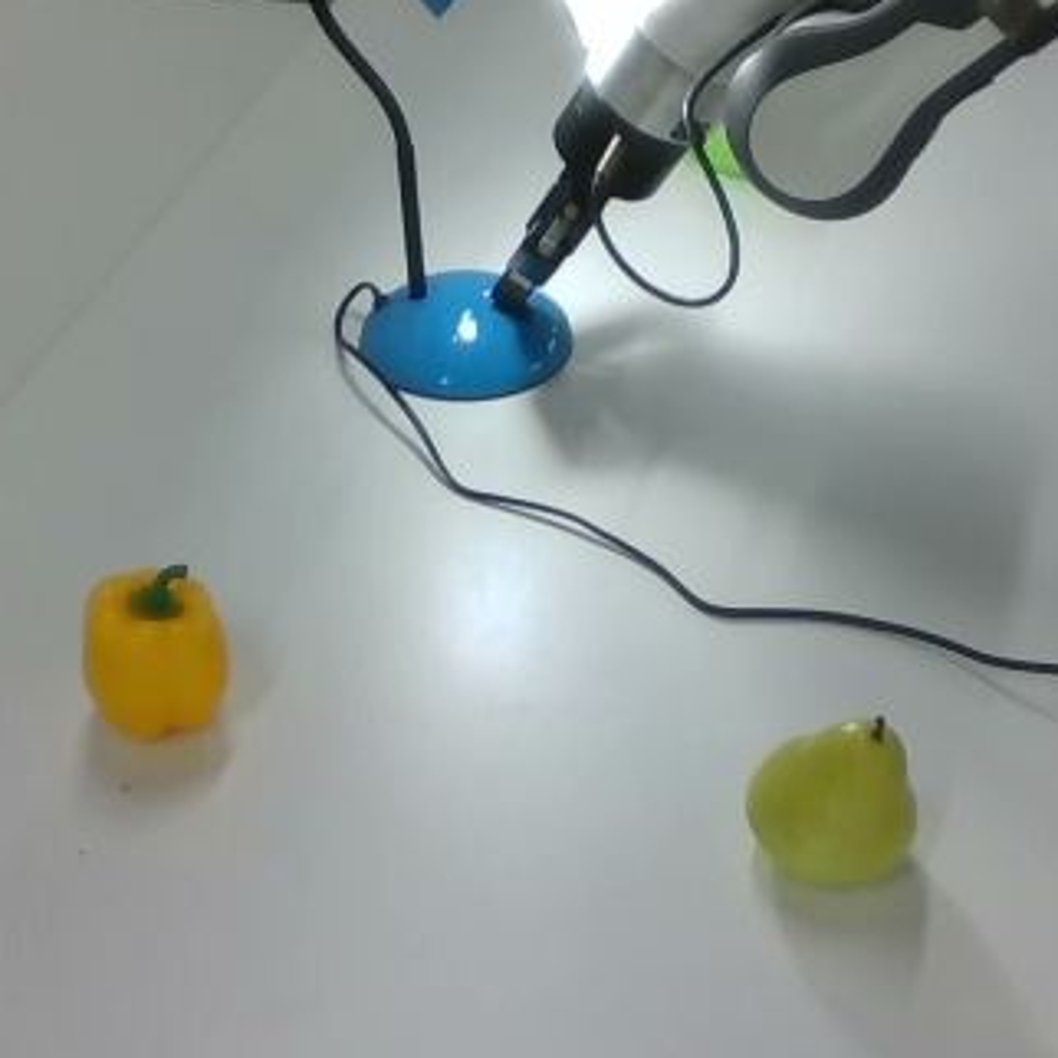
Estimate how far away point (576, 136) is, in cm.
117.1
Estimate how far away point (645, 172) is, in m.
1.170
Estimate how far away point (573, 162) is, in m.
1.178
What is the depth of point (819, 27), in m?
1.017
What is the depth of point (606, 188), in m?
1.178
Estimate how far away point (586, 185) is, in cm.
118.0
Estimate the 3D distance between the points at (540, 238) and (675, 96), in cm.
12.3
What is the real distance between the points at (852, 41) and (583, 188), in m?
0.232
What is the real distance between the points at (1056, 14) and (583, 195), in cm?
31.6
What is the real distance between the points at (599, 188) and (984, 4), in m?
0.283
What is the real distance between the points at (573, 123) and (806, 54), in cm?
20.3
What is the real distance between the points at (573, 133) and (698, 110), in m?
0.081
